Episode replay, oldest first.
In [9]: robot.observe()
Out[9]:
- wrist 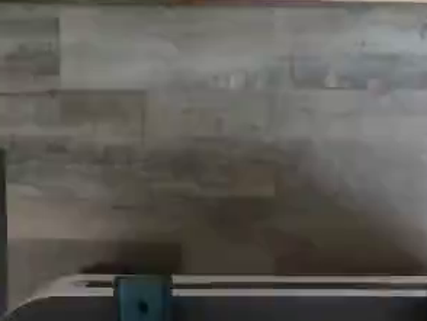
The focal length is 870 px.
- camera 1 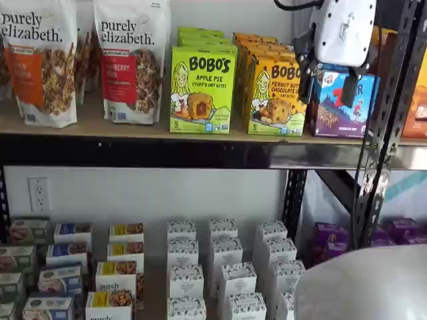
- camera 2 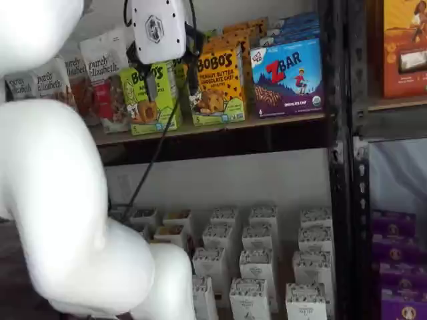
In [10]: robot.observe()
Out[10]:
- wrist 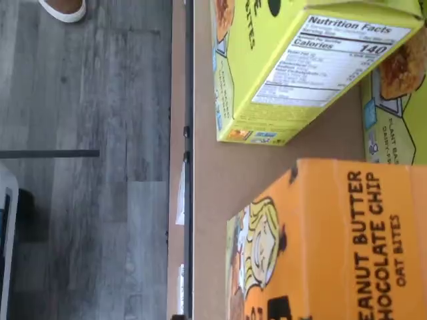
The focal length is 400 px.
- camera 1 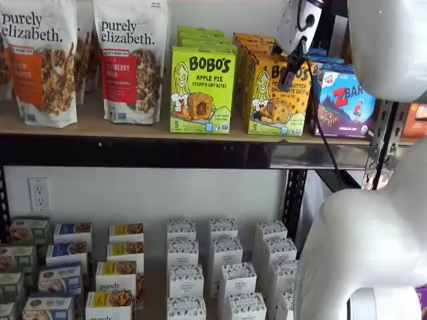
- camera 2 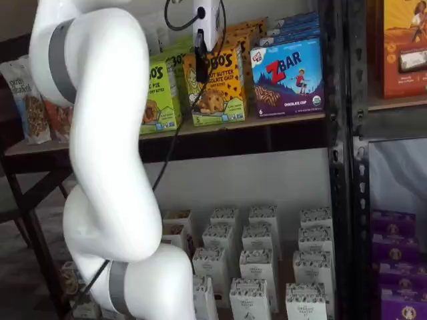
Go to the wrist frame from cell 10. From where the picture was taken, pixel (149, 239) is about 95.1 cm away.
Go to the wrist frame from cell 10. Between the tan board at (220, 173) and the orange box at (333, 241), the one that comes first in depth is the orange box.
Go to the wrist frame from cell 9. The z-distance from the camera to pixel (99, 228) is 101.4 cm.
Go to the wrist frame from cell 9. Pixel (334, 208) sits 99.7 cm from the camera.
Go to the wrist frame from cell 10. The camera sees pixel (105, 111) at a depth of 102.5 cm.
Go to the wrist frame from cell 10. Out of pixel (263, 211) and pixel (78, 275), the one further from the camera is pixel (78, 275).
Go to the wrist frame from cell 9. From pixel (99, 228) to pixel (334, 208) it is 27.0 cm.
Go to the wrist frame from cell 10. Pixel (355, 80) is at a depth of 19.2 cm.
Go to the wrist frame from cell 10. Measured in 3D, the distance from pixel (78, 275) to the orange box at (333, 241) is 89.4 cm.
